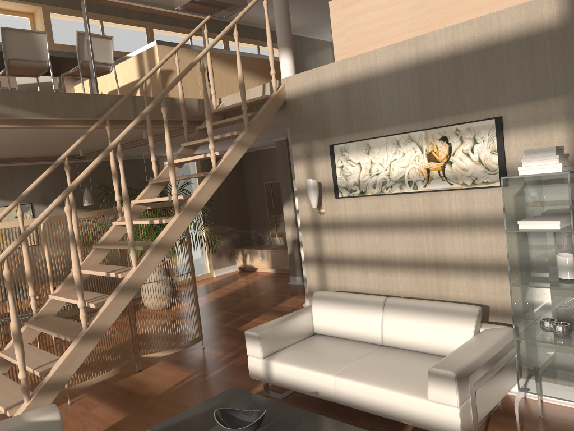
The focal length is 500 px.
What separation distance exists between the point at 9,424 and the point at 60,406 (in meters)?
1.75

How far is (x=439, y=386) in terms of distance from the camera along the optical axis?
2794 millimetres

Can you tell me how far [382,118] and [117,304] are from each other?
2516mm

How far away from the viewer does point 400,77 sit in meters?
3.94

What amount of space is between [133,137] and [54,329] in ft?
10.7

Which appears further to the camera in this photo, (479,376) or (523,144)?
(523,144)

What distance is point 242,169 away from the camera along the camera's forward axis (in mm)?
10385

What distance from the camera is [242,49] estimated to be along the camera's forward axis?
10436 millimetres

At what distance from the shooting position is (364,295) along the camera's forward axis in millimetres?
3984

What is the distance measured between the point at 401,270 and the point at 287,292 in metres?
3.69

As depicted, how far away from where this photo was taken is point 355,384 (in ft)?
10.6

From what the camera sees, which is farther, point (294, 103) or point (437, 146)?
point (294, 103)

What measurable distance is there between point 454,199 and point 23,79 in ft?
18.1

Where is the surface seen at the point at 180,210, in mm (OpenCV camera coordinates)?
(-845, -42, 3954)

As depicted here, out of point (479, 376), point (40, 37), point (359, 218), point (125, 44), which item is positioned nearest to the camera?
point (479, 376)

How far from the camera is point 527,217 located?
10.3ft

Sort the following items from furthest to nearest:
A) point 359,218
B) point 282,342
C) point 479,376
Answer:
point 359,218 → point 282,342 → point 479,376

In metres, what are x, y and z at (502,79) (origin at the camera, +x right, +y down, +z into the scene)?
(1.48, -0.93, 3.41)

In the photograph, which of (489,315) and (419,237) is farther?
(419,237)

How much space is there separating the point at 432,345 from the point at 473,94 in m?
1.81

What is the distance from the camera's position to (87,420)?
3983 mm

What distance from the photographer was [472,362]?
2.88 metres

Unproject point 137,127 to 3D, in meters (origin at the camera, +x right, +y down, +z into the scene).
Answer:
(-1.46, -0.86, 4.87)
